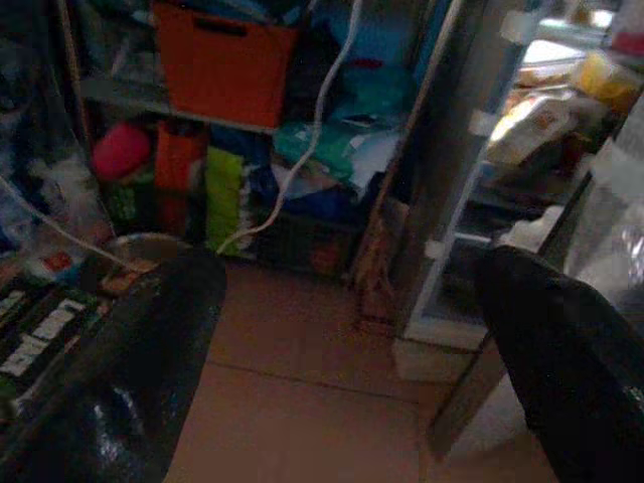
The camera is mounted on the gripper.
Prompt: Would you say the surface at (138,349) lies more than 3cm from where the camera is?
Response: yes

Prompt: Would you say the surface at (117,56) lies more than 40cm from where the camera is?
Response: yes

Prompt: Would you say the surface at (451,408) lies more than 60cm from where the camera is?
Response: yes

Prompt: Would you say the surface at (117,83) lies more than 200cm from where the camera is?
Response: no

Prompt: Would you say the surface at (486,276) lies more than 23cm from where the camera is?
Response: no

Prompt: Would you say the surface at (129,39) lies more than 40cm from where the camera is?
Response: yes

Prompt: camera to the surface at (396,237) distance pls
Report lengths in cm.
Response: 103.9cm

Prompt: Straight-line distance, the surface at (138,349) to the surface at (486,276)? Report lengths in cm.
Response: 7.4cm

